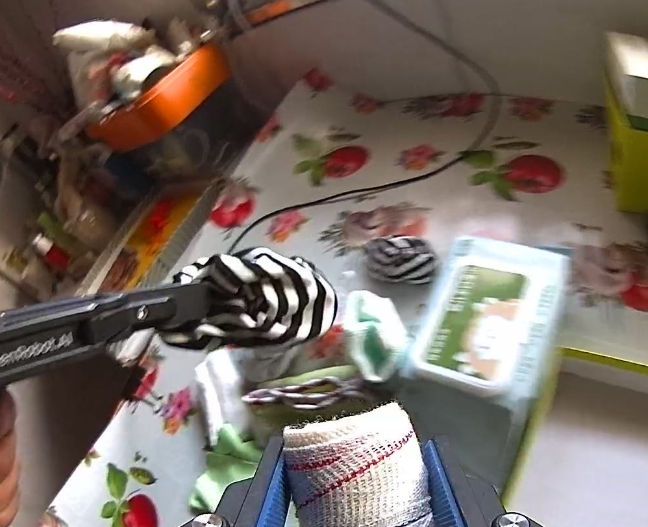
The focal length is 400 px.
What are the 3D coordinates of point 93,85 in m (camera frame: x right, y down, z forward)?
(-0.411, -0.340, 0.582)

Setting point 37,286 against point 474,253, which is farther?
point 37,286

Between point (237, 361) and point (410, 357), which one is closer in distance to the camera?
point (410, 357)

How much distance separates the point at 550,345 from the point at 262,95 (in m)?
0.615

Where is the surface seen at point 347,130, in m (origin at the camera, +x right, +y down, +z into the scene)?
(0.032, -0.199, 0.572)

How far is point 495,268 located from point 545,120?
0.300 meters

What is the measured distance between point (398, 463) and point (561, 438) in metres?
0.199

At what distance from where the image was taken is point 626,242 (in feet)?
0.929

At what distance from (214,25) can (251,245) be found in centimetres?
39.2

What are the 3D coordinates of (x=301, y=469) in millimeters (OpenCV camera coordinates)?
(-7, 53, 93)

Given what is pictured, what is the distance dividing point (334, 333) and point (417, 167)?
0.244 meters

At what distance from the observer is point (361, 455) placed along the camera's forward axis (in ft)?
0.298

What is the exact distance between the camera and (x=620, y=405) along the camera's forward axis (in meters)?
0.207

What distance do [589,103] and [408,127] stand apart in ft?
0.821

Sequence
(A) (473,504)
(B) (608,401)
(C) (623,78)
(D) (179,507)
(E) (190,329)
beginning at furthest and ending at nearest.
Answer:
(D) (179,507) > (C) (623,78) > (B) (608,401) > (E) (190,329) > (A) (473,504)

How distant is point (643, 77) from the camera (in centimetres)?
20.6

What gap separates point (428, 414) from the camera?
0.766 ft

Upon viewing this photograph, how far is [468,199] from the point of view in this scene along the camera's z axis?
39.4 centimetres

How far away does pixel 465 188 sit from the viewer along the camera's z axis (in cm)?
40.6

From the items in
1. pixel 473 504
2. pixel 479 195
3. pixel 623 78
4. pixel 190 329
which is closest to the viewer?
pixel 473 504

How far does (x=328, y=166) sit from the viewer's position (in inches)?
21.27

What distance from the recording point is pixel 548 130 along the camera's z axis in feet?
1.354

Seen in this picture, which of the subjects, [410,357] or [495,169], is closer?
[410,357]
